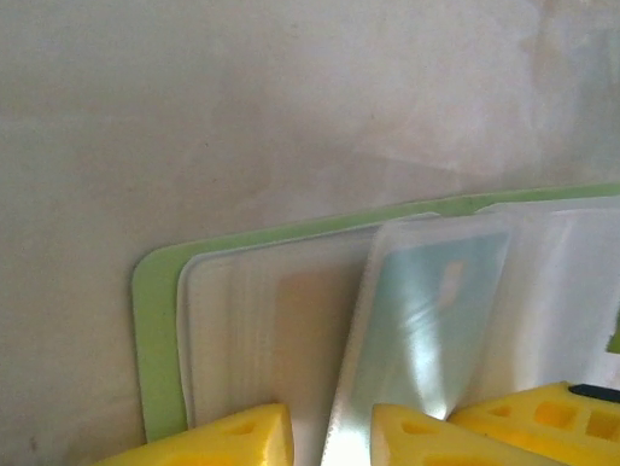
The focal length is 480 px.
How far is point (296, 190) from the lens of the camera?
8.6 centimetres

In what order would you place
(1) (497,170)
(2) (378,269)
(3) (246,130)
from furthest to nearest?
(1) (497,170), (2) (378,269), (3) (246,130)

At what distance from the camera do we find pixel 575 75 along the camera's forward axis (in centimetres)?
13.8

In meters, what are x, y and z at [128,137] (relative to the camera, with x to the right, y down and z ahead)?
(-0.025, -0.013, 0.066)

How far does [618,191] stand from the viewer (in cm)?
18.3

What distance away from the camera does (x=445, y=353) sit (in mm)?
118

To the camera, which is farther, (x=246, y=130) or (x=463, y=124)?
(x=463, y=124)

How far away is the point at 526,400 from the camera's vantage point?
0.134 m

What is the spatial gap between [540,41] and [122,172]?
11.0cm

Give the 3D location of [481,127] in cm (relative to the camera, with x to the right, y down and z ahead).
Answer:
(4.2, -2.6, 11.6)

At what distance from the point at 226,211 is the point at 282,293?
0.020 m

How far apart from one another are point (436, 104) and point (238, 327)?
63 mm

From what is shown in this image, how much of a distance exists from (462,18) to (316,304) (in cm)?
6.8

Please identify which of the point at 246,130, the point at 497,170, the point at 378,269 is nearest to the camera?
the point at 246,130

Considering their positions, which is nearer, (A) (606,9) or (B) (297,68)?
(B) (297,68)

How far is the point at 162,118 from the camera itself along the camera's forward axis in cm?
6.8

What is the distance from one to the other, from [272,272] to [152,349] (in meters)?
0.024

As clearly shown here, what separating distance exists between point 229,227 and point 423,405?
73 millimetres

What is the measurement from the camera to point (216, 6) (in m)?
0.069

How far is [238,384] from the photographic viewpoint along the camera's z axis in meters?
0.087

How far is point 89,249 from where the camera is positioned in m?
0.066

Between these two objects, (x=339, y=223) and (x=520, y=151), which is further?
(x=520, y=151)

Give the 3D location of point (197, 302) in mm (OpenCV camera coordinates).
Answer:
(-18, 11, 78)
